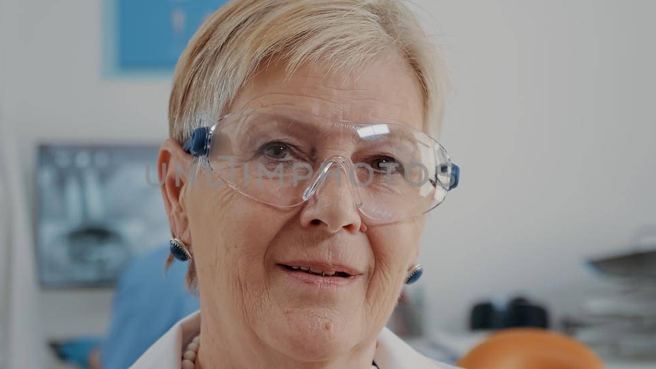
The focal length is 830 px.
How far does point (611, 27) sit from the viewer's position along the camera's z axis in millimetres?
3062

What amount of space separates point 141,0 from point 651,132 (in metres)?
1.92

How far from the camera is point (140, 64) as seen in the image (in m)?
3.03

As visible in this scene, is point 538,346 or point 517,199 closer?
point 538,346

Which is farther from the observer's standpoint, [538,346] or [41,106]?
[41,106]

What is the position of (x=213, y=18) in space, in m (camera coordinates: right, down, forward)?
(-0.14, -0.20, 0.99)

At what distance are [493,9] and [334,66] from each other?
226cm

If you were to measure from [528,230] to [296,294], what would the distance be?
229 centimetres

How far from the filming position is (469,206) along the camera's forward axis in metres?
3.08

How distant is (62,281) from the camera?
2.93m

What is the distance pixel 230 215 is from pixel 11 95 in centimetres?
232

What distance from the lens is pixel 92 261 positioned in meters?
2.94

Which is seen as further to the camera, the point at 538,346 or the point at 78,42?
the point at 78,42

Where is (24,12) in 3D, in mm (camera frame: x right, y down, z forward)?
(-1110, -629, 2999)

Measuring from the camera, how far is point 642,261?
2.64 metres

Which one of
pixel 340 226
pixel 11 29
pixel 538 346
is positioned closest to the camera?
pixel 340 226

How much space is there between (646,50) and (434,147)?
91.1 inches

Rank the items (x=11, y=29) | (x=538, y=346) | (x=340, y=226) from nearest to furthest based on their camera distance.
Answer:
(x=340, y=226) → (x=538, y=346) → (x=11, y=29)

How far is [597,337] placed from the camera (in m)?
2.67

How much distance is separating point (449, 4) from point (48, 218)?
1.65 meters

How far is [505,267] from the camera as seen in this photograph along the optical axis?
3.07m

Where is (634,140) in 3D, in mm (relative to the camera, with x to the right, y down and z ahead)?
(1115, -162, 3070)

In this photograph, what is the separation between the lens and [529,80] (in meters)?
3.07
